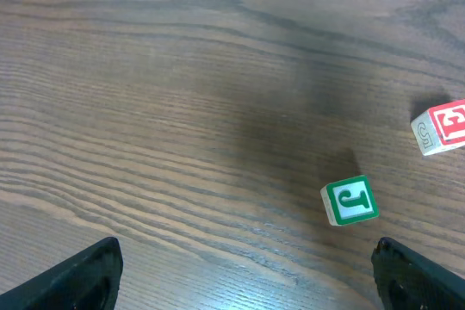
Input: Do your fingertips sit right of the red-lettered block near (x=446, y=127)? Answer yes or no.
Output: No.
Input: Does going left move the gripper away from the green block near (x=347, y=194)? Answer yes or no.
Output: Yes.
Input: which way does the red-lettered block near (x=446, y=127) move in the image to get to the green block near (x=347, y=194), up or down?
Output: Down.
